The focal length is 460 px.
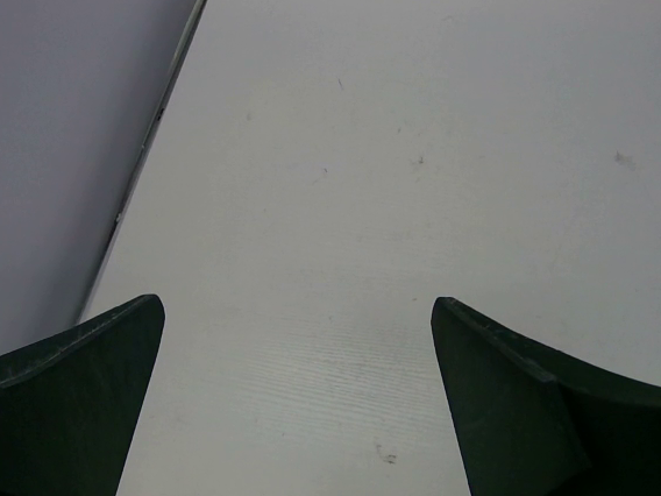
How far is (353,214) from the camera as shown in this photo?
42.9 cm

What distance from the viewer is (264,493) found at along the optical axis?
336 mm

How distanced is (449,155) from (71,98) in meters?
0.361

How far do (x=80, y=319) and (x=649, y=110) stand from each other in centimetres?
58.0

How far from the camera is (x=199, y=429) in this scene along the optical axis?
35.9cm

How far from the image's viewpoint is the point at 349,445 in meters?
0.346

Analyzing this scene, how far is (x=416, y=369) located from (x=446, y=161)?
0.668 ft

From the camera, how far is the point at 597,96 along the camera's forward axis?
46.5cm

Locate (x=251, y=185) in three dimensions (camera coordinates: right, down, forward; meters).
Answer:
(-0.079, -0.062, 0.452)

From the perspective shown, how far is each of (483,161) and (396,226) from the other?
0.110m

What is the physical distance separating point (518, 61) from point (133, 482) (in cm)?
54.3

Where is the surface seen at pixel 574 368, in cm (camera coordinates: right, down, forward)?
(4.6, 2.3, 8.7)

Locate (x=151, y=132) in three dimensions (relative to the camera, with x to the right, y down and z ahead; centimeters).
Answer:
(-19.9, -12.9, 50.0)

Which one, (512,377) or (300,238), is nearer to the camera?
(512,377)

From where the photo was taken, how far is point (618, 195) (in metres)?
0.417

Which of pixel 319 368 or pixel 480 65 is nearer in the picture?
pixel 319 368

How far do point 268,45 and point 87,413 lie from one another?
1.683 ft

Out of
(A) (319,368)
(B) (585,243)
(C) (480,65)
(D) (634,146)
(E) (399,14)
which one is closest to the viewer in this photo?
(A) (319,368)

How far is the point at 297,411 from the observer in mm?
359

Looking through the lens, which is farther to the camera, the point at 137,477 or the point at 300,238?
the point at 300,238

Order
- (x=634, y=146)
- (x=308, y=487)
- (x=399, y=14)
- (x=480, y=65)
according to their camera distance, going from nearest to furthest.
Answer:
(x=308, y=487) → (x=634, y=146) → (x=480, y=65) → (x=399, y=14)

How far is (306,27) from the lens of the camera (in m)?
0.540

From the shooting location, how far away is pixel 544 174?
1.419ft
